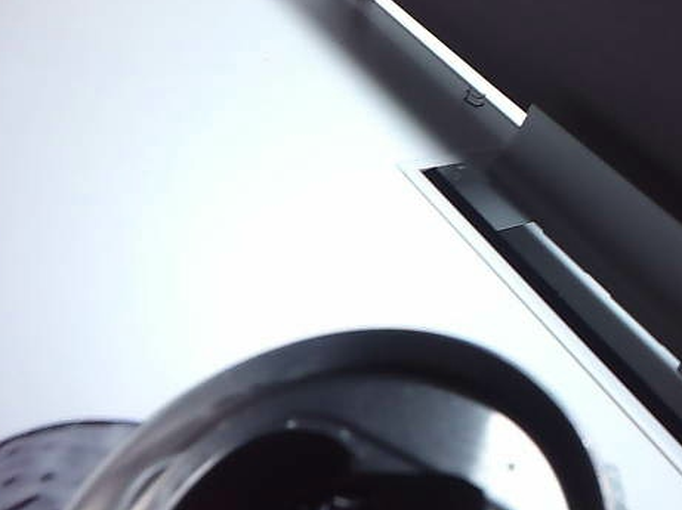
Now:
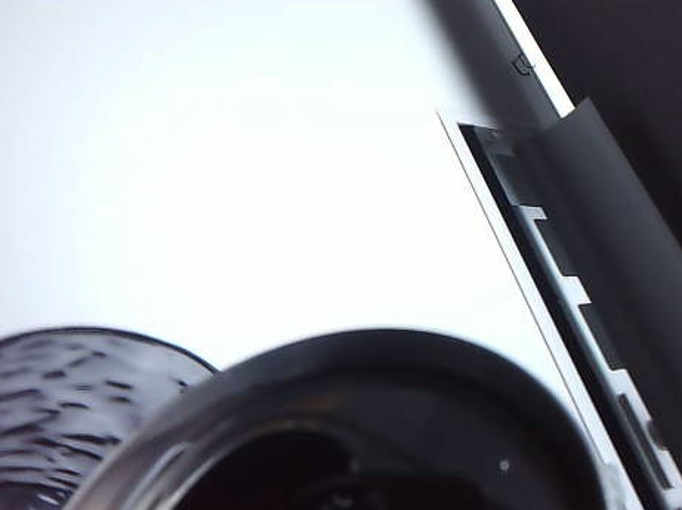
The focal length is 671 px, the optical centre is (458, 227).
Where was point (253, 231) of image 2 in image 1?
[245, 324]
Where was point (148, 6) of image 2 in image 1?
[115, 171]
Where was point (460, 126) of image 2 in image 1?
[424, 171]
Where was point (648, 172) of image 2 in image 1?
[610, 149]
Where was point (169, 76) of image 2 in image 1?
[144, 221]
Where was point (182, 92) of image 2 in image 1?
[158, 230]
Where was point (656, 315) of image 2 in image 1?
[660, 276]
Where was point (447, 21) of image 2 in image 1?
[392, 86]
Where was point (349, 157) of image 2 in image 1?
[322, 233]
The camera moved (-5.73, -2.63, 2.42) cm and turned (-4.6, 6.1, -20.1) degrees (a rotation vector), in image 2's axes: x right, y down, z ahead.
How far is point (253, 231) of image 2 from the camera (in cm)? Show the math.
Same point in image 1: (245, 324)
Lens distortion: small
Corrected for the turn = (245, 324) rotated by (4.6, -6.1, 20.1) degrees = (154, 179)
Parallax in x = 154 − 253 = -99 px
Pixels from centre = 154 − 458 = -304 px
Depth = (focal length × move right − pixels from centre × move ahead) ÷ parallax = (671 × (-5.73) − (-304) × 2.42) ÷ (-99) = (-3844.83 − (-735.68)) ÷ (-99) = -3109.15 ÷ (-99) = 31.4 cm
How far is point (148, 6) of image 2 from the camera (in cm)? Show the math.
Same point in image 1: (115, 171)
Lens distortion: small
Corrected for the turn = (115, 171) rotated by (4.6, -6.1, 20.1) degrees = (68, -25)
Parallax in x = 68 − 148 = -80 px
Pixels from centre = 68 − 458 = -390 px
Depth = (focal length × move right − pixels from centre × move ahead) ÷ parallax = (671 × (-5.73) − (-390) × 2.42) ÷ (-80) = (-3844.83 − (-943.8)) ÷ (-80) = -2901.03 ÷ (-80) = 36.3 cm
